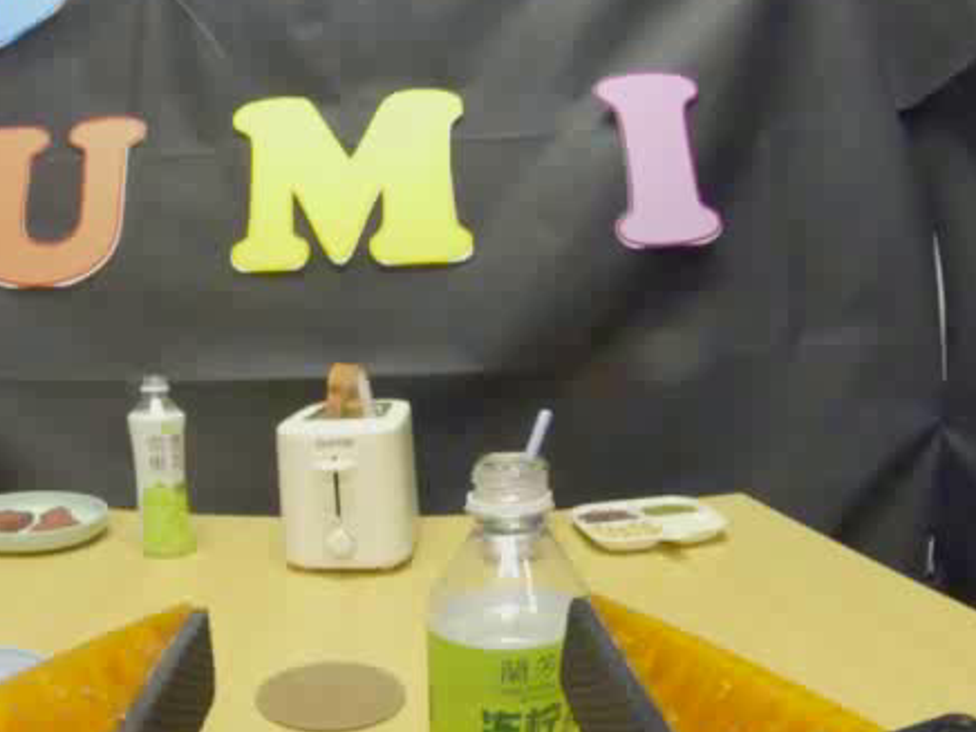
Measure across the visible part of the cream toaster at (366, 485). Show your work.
Actual size ≈ 13.0 cm
Opposite edges: (281, 489), (415, 483)
Size in the image = √((415 − 281)² + (489 − 483)²) = 134 px
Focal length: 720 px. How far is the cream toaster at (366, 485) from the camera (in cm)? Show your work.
Depth = focal length × actual size ÷ size in the image = 720 × 13.0 ÷ 134 = 69.9 cm
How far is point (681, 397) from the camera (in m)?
0.929
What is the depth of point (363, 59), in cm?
100.5
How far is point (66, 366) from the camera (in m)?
0.980
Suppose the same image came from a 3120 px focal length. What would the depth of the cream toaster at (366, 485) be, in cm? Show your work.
Depth = focal length × actual size ÷ size in the image = 3120 × 13.0 ÷ 134 = 302.7 cm
